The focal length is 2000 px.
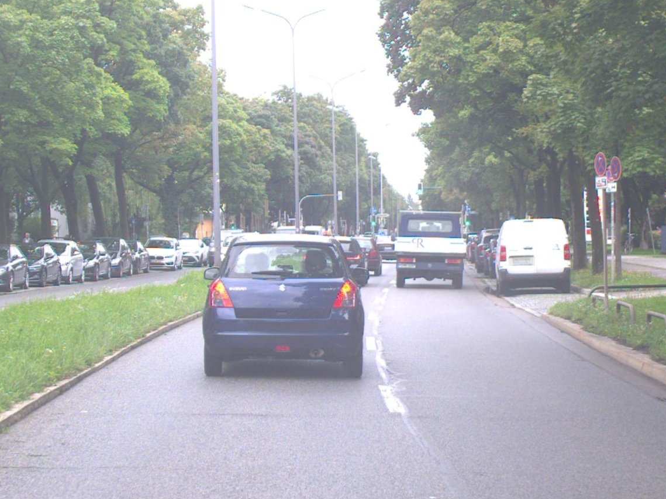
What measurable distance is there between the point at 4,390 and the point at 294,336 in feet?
16.4

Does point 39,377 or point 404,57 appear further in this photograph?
point 404,57

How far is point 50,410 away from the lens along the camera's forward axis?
53.2 feet

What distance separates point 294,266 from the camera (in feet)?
65.8

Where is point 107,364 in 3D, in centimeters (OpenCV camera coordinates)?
(-234, 119, 2075)

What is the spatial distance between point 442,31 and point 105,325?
117ft

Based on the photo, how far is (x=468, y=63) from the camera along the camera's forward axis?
68176 mm

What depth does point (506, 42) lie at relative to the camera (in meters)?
57.5

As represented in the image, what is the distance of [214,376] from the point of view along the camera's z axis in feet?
65.5

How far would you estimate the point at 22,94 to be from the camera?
206 ft

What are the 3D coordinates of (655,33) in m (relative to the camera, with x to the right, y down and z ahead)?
(5.28, -3.53, 33.06)

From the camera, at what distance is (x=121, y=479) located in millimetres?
11948

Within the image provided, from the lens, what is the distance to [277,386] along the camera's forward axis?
19.4 m

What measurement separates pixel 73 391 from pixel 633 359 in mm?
8374

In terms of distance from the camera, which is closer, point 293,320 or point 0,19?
point 293,320

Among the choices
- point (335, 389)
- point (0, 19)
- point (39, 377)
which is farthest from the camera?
point (0, 19)

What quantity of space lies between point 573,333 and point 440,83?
3904 cm

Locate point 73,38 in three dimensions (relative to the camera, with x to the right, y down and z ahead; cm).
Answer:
(-811, -656, 6258)

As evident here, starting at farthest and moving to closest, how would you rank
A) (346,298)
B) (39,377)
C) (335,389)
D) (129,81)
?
(129,81) > (346,298) > (335,389) > (39,377)

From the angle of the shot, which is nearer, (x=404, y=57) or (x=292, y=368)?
(x=292, y=368)

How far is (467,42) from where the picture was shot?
57483 mm

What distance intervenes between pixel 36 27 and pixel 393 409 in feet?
155

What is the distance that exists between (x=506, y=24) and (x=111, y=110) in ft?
79.9
